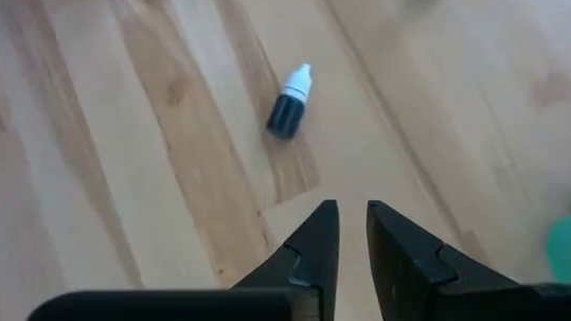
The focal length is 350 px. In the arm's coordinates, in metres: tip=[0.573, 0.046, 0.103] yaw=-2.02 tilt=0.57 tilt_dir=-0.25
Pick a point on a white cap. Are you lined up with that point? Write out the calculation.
White cap: pixel (298, 86)
Going straight down, the gripper lands at: (365, 224)
Error right in the image ≈ -0.039 m
Error up in the image ≈ 0.084 m
Image right, in the arm's axes = (cos(yaw), sin(yaw)) = (cos(-2.02), sin(-2.02)) = (-0.434, -0.901)
Image up, in the arm's axes = (-sin(yaw), cos(yaw)) = (0.901, -0.434)
Move = error right × image right + error up × image up = -0.039 × (-0.434, -0.901) + 0.084 × (0.901, -0.434) = (0.093, -0.001) m
New position = tip + move = (0.573, 0.046) + (0.093, -0.001) = (0.666, 0.045) m
Distance to move = √(0.093² + (-0.001)²) = 0.093 m
Lined up (within 0.02 m)? 0.093 ≥ 0.02, so no
